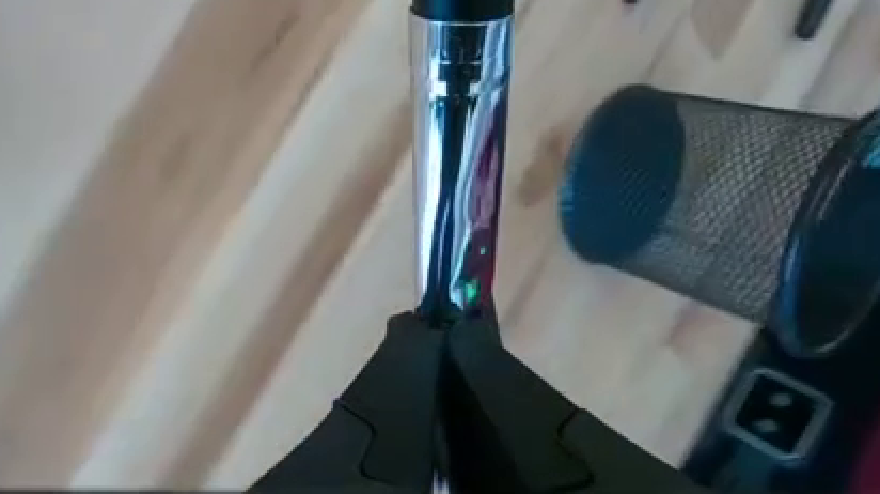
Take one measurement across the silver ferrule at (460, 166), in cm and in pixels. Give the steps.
Physical size ~ 1.2 cm
Edge pixels: (415, 166), (503, 166)
Apparent size = 503 - 415 = 88 px
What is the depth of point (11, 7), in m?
0.15
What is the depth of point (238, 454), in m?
0.23
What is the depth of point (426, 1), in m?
0.08
